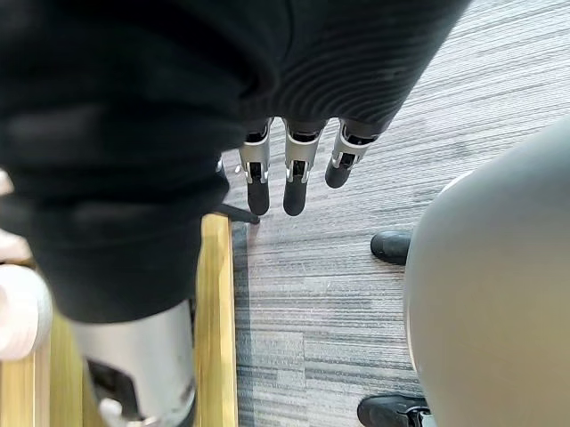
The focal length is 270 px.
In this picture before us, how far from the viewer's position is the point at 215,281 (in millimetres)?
605

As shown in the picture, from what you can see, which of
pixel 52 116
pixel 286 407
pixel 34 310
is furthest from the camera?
pixel 286 407

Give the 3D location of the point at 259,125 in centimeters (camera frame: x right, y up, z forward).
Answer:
(-0.7, 3.8, 10.3)

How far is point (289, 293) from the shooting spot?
0.638 meters

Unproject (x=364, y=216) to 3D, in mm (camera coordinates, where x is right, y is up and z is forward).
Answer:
(187, 16, 576)

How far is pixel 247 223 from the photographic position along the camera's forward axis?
27.84 inches

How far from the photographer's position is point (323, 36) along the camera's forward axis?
0.175 feet

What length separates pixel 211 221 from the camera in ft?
2.012

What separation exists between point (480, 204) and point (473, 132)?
47.8cm

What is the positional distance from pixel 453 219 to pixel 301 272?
1.637 ft

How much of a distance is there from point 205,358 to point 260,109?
63.1 cm

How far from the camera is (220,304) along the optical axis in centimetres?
59.9

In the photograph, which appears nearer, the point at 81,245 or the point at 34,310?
the point at 81,245

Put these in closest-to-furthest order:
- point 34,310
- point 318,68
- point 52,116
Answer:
point 52,116, point 318,68, point 34,310

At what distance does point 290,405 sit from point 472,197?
2.093ft

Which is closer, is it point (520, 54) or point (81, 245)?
point (81, 245)

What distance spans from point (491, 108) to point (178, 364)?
0.651 metres

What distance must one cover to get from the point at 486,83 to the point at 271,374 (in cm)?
75.8

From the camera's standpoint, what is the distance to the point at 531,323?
0.360ft

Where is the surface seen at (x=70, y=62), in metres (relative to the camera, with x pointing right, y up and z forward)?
(-0.027, 0.021, 0.035)

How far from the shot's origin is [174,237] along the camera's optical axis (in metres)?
0.052

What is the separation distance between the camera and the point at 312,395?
59.2 cm

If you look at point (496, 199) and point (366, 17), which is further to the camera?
point (496, 199)
